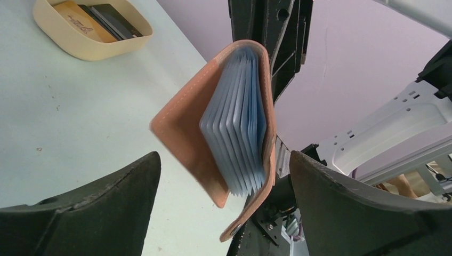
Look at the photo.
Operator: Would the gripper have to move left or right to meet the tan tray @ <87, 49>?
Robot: That's left.
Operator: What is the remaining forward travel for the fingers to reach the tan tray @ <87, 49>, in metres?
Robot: Estimated 0.199 metres.
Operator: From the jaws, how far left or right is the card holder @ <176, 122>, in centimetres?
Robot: Approximately 2.7 centimetres to the left.
